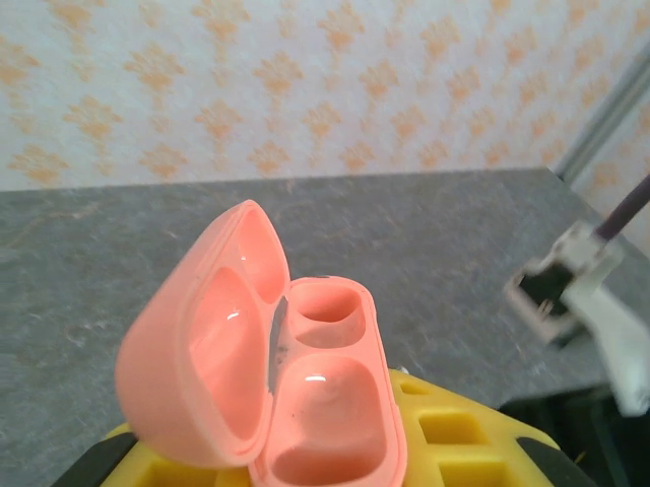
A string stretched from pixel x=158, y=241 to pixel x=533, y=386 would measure 460 millimeters.
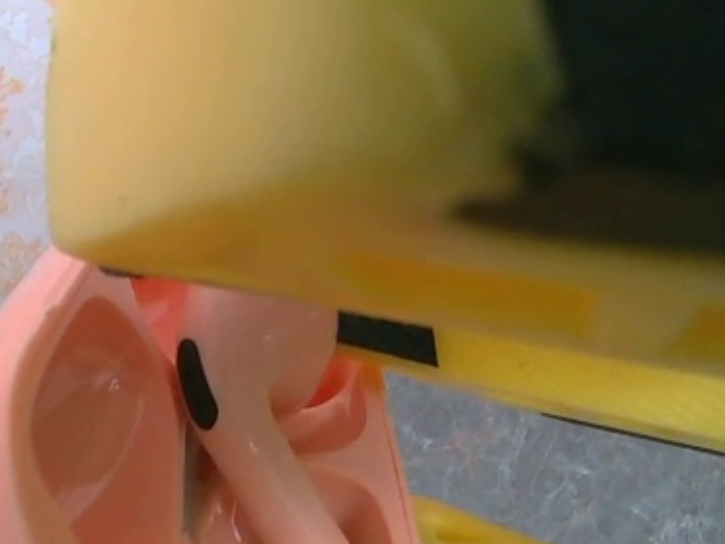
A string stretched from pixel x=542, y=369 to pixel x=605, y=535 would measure 449 millimeters.
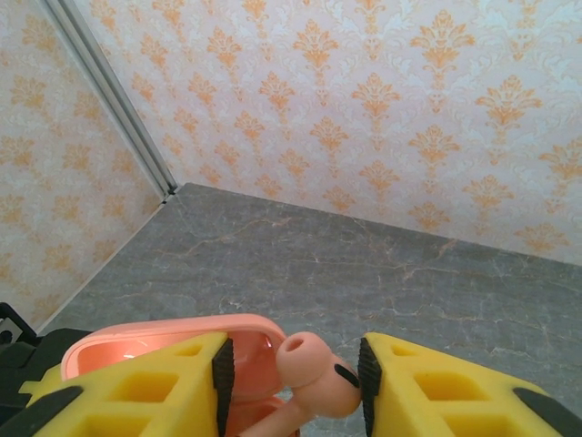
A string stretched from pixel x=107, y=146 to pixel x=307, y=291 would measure 489 millimeters.
